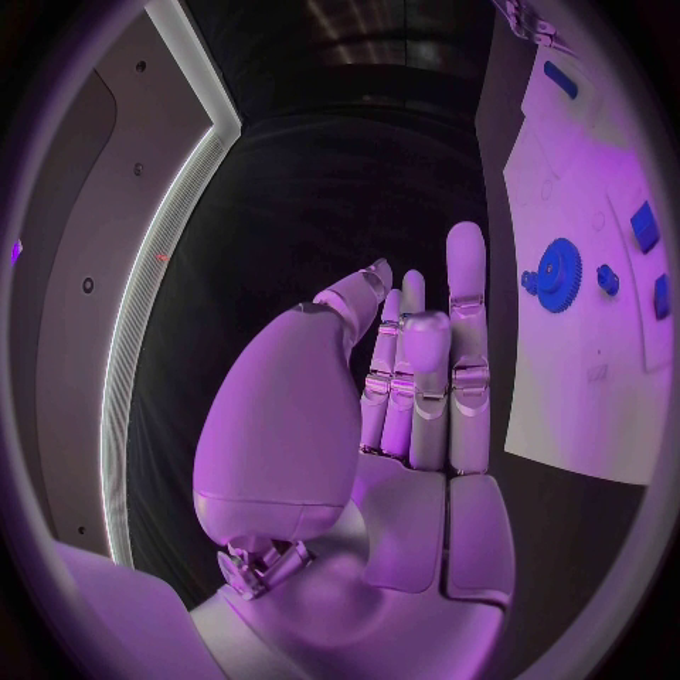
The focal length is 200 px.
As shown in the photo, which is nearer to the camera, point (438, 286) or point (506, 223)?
point (506, 223)

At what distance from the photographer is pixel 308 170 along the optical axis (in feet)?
2.691

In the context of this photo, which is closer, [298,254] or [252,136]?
[298,254]

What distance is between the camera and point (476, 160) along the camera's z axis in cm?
65.4

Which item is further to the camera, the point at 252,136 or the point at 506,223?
the point at 252,136

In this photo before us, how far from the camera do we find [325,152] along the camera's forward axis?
823 mm

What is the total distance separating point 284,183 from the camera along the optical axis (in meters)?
0.837

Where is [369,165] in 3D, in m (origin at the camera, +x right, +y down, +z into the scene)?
(0.121, -0.655, 0.753)

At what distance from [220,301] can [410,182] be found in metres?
0.950

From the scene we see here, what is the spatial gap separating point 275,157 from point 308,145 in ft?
0.668

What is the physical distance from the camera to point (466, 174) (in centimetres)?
65.2

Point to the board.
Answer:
[582,381]

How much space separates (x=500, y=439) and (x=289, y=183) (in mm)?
1081

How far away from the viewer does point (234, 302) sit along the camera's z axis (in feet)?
2.518

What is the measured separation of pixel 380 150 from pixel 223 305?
948 mm

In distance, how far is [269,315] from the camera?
71.6 centimetres

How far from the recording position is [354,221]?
28.10 inches

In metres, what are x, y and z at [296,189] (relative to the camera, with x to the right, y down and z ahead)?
(-0.222, -0.588, 0.810)

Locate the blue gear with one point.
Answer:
(556,274)
